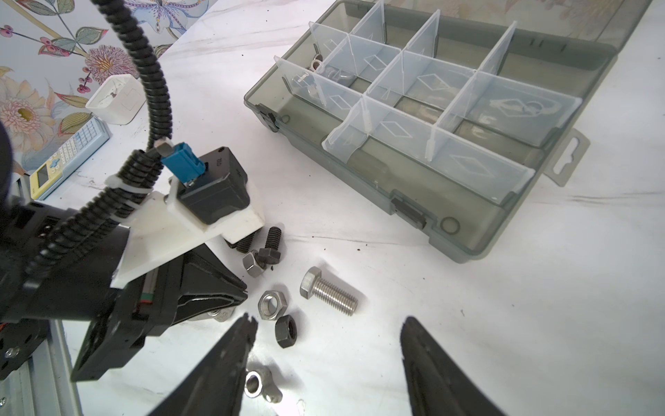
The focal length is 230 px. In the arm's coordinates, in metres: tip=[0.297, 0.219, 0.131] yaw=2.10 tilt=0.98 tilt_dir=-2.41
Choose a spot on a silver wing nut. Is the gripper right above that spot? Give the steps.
Silver wing nut: pixel (219, 314)
Where the gripper would land: (362, 327)
Error right in the image ≈ -0.135 m
Error up in the image ≈ 0.012 m
Image right, in the arm's axes = (cos(yaw), sin(yaw)) = (cos(2.10), sin(2.10)) = (-0.505, 0.863)
Image up, in the arm's axes = (-sin(yaw), cos(yaw)) = (-0.863, -0.505)
Move = error right × image right + error up × image up = -0.135 × (-0.505, 0.863) + 0.012 × (-0.863, -0.505) = (0.058, -0.123) m
Goal = tip + move = (0.297, 0.219) + (0.058, -0.123) = (0.355, 0.096) m
Length of the move = √(0.058² + (-0.123)²) = 0.136 m
Lined up (within 0.02 m)? 0.136 ≥ 0.02, so no
